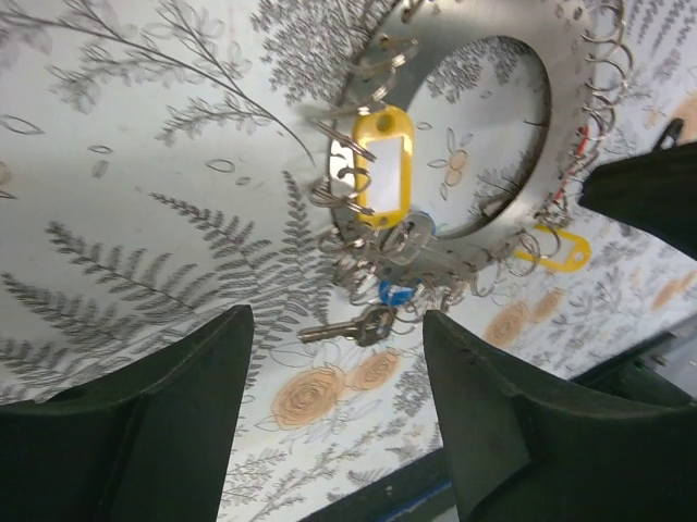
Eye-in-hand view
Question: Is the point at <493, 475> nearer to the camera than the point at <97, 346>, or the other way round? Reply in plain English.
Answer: The point at <493, 475>.

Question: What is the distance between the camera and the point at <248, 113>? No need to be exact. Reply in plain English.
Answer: The point at <248, 113> sits about 0.13 m away.

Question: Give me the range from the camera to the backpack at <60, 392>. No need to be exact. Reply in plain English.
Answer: I don't see a backpack.

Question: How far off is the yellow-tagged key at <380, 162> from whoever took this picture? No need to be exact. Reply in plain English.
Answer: Around 0.16 m.

